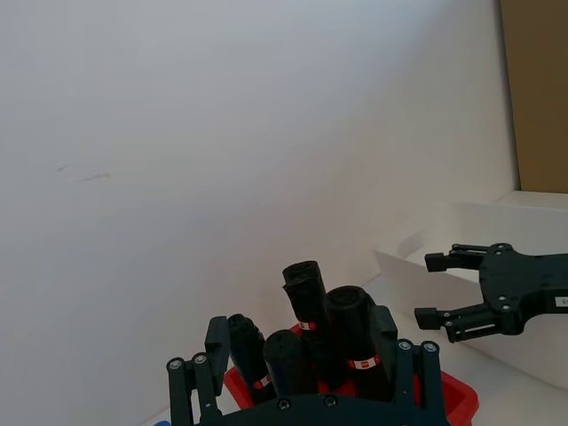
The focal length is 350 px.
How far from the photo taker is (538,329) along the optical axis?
338mm

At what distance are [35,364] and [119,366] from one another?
0.10 metres

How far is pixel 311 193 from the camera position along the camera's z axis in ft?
1.91

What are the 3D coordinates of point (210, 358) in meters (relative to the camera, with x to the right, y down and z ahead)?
(-0.035, 0.069, 0.161)

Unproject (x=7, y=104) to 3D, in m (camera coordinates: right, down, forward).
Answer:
(-0.314, -0.117, 0.391)

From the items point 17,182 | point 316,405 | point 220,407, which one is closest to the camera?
point 316,405

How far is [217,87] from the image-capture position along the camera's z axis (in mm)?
496

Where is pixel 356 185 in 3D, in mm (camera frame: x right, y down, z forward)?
(125, -39, 622)

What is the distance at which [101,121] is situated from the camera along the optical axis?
43.6cm

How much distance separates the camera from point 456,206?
591 mm

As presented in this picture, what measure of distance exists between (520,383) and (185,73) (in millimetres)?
549

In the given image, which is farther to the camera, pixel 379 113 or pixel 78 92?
pixel 379 113

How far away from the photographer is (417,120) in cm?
66.7

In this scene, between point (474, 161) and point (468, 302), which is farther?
point (474, 161)

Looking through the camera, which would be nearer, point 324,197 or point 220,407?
point 220,407

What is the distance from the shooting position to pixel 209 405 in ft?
0.47

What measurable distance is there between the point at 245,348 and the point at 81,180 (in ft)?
0.94

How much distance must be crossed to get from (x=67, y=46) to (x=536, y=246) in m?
0.67

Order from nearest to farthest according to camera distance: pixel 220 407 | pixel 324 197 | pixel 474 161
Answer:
pixel 220 407, pixel 324 197, pixel 474 161

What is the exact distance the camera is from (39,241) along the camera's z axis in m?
0.42

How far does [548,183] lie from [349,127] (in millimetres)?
492

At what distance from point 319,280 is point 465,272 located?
30.4cm

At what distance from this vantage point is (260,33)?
514 millimetres
